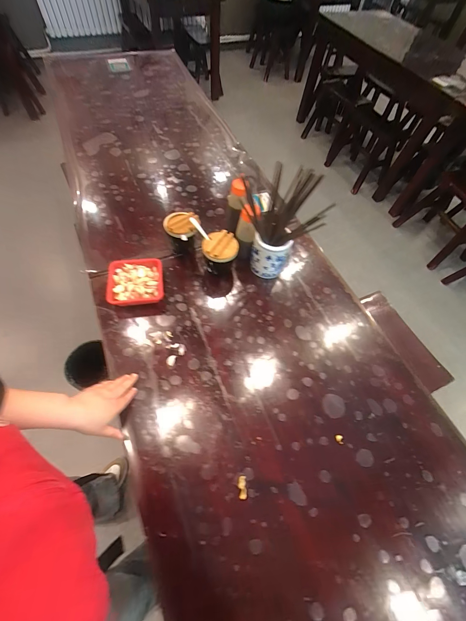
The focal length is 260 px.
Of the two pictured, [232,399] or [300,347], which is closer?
[232,399]

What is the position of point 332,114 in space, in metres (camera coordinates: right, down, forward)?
(0.834, -1.636, 2.203)

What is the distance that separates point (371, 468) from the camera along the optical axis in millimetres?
529

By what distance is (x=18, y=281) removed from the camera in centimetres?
177.1

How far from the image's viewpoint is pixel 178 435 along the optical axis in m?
0.54

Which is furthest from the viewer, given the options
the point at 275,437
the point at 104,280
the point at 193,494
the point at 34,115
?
the point at 34,115

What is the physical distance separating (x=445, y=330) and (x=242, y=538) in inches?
72.67

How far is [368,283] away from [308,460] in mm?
1498

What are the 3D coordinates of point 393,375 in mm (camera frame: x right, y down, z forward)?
(382, 154, 626)

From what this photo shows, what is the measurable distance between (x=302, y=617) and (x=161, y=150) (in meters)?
1.25

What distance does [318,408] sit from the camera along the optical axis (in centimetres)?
58.2

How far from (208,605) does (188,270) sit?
0.67 metres

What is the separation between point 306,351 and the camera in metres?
0.65

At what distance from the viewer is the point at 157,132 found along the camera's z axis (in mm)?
1068

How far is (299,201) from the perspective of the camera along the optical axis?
623 mm

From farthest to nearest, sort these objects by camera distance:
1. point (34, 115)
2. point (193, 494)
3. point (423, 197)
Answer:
point (34, 115), point (423, 197), point (193, 494)

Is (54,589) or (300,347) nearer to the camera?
(54,589)

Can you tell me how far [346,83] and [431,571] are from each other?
9.449 feet

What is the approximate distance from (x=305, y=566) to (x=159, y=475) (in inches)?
11.67

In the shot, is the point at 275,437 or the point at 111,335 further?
the point at 111,335

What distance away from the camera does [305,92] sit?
2.22 m

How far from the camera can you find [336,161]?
2178 millimetres

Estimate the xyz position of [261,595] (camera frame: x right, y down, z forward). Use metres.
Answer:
(0.046, 0.466, 0.430)
